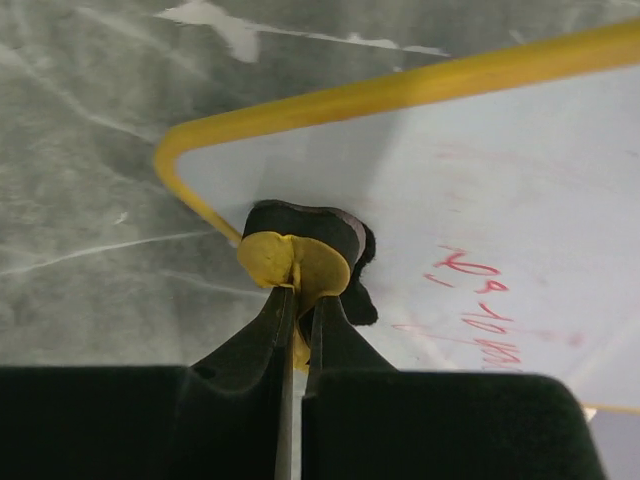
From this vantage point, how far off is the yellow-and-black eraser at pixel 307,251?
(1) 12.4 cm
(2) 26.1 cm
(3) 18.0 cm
(1) 12.4 cm
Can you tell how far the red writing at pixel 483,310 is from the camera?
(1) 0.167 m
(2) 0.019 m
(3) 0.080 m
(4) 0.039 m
(1) 0.167 m
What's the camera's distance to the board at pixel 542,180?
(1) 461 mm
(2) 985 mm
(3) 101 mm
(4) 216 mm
(3) 101 mm
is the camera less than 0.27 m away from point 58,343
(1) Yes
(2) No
(1) Yes
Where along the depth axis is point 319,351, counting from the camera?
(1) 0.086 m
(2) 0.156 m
(1) 0.086 m
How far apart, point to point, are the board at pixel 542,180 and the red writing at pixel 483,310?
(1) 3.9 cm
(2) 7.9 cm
(2) 7.9 cm
